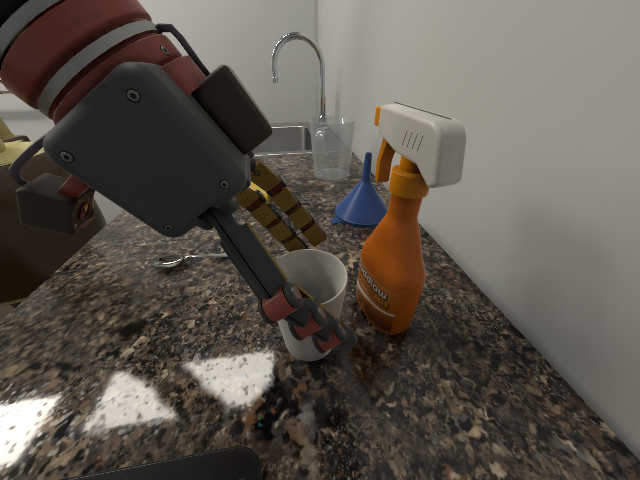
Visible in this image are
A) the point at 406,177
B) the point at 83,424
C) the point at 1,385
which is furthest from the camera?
the point at 1,385

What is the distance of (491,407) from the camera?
0.212 metres

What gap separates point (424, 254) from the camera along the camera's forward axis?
0.387 meters

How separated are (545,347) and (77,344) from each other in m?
0.514

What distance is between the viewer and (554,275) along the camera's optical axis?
0.233 metres

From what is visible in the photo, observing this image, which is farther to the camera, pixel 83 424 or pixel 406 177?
pixel 83 424

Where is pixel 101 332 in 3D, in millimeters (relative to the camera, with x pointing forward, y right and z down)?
(276, -258, 109)

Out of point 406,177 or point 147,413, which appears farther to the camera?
point 147,413

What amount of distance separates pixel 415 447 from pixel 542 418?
0.119 m

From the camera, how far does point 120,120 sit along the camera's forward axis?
82 mm

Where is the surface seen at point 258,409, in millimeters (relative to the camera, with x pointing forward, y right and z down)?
(212, -56, 154)

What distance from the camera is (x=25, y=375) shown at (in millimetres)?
238

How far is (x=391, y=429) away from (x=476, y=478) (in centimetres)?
6.4

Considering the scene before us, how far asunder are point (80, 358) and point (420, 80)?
62.6 cm

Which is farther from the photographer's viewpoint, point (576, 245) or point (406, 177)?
point (576, 245)

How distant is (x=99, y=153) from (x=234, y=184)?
47 millimetres

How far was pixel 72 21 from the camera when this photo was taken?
0.078 metres

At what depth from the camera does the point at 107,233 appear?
0.444m

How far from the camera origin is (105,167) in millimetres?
89

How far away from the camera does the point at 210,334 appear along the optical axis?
27.3cm

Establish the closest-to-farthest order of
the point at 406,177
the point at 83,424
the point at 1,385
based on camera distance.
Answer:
the point at 406,177
the point at 83,424
the point at 1,385

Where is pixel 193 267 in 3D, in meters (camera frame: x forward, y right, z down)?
(0.366, -0.198, 0.043)

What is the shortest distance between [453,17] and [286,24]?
133.6 cm
